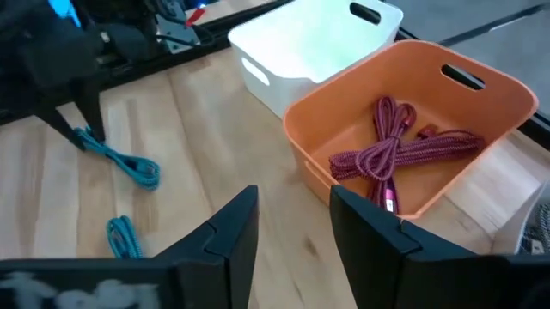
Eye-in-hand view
Question: Which way and how far, horizontally and vertically, to line the fingers up with the white bin at (304, 41)? (Unit: centimeters) Return JSON. Count right and down as positive.
Answer: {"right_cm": 3.7, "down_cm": -6.6}

Question: If I'm looking through this camera, how far away is the white bin at (304, 41)? (Unit: centimeters) Return JSON.
Answer: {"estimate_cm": 44.1}

Question: Please estimate how far the orange bin at (327, 120) lies ahead of the gripper tips along its pointing axis. (Unit: centimeters) Return JSON.
Answer: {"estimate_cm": 20.6}

Question: Hey, is the hand aimed at the orange bin at (327, 120) to within about 2.7cm? Return JSON.
Answer: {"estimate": false}

